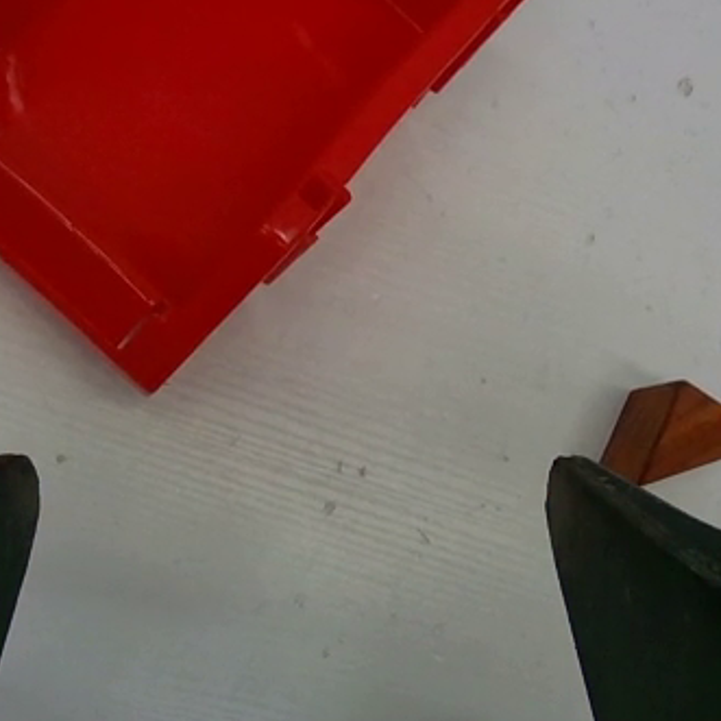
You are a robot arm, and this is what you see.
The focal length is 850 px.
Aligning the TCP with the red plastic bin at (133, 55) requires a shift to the left.
